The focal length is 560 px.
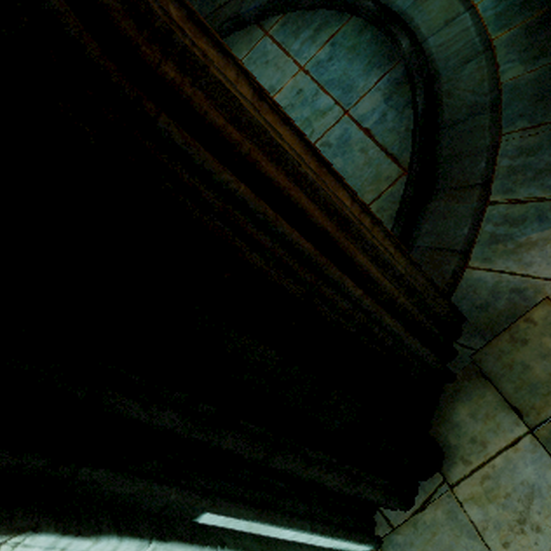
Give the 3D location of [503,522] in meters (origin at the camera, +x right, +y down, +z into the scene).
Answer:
(1.72, 1.87, 3.93)

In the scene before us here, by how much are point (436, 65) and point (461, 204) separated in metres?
2.14

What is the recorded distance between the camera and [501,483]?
407 cm

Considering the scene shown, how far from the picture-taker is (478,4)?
6.90 metres

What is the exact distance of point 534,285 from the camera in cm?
474

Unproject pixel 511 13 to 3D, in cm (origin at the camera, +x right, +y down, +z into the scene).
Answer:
(267, -289, 649)

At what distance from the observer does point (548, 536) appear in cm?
370

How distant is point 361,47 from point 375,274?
5.26 m

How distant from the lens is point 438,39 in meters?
7.06

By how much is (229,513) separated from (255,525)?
0.39 m

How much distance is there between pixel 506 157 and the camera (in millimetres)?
5574

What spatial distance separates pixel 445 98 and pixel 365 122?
1112mm

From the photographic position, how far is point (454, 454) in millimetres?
4417

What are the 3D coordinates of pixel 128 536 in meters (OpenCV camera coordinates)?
(-0.74, 1.33, 2.73)

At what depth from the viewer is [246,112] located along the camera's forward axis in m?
2.99

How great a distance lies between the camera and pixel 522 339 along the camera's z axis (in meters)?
4.42
